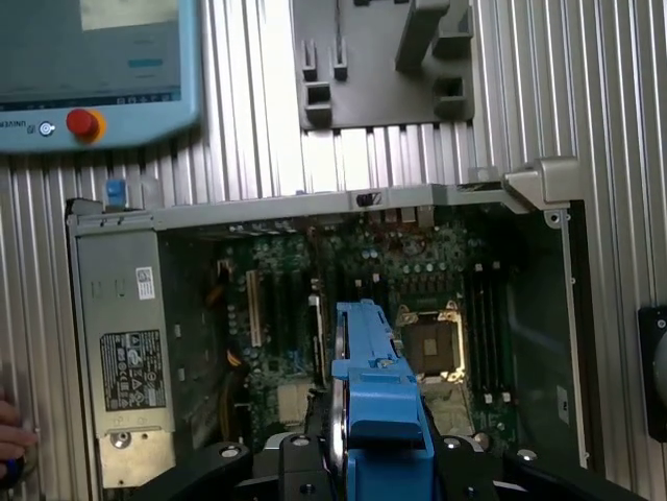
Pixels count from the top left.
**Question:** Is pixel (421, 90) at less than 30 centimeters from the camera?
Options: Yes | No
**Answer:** No

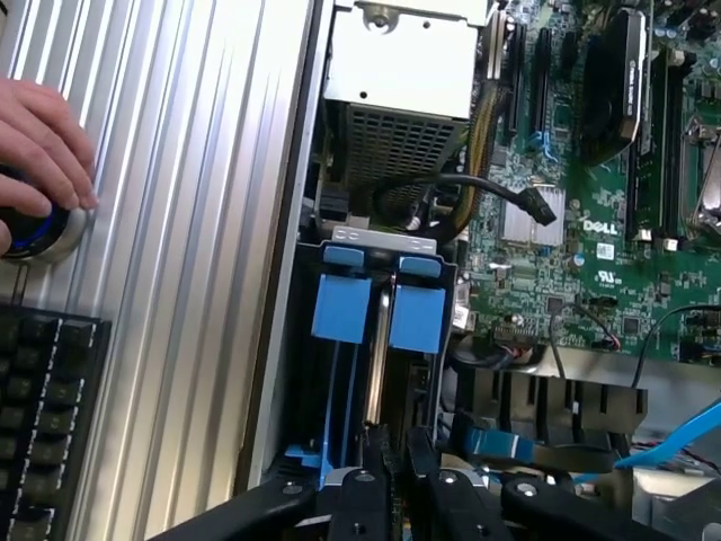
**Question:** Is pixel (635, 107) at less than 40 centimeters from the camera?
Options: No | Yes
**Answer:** Yes

